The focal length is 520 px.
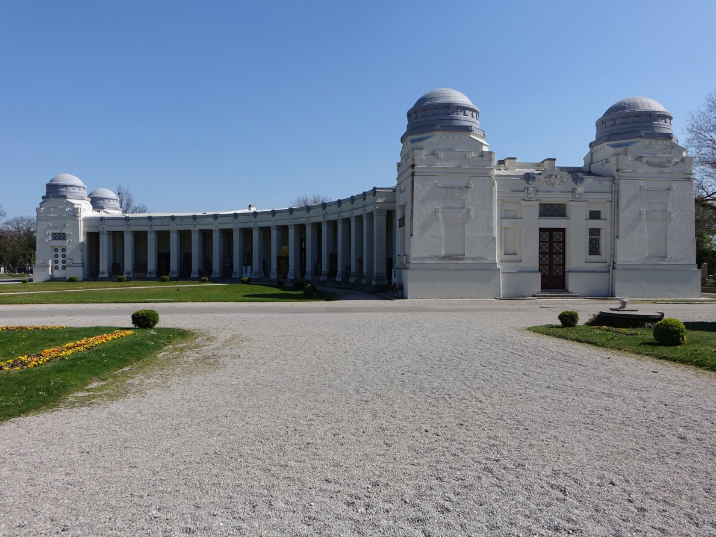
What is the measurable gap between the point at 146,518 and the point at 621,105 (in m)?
40.1

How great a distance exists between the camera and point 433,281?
1273 inches

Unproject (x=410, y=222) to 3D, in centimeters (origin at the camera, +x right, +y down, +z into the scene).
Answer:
(334, -291, 3268)

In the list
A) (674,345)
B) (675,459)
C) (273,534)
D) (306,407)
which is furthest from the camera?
(674,345)

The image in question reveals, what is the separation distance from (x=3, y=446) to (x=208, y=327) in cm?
1155

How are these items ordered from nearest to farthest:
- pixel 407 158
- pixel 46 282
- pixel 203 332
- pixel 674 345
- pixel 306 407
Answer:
pixel 306 407 → pixel 674 345 → pixel 203 332 → pixel 407 158 → pixel 46 282

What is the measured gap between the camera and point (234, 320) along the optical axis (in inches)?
783

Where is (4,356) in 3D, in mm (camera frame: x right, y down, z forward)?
(-7897, 1957, 11584)

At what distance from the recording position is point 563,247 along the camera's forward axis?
115ft

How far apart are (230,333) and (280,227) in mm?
38903

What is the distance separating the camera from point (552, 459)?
226 inches

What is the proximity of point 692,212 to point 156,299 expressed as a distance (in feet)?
116

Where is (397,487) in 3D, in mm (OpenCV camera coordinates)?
(383, 2144, 5074)

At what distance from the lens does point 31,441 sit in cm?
653

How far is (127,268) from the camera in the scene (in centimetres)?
5911

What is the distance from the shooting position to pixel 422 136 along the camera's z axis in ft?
110

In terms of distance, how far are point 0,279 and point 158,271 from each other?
20254 mm

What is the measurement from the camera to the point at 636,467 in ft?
18.1

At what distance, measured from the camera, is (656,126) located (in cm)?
3543

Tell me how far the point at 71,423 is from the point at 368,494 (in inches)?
188

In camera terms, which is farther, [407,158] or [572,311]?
[407,158]

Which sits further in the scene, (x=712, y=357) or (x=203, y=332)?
(x=203, y=332)

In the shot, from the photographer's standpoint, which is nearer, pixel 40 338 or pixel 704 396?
pixel 704 396
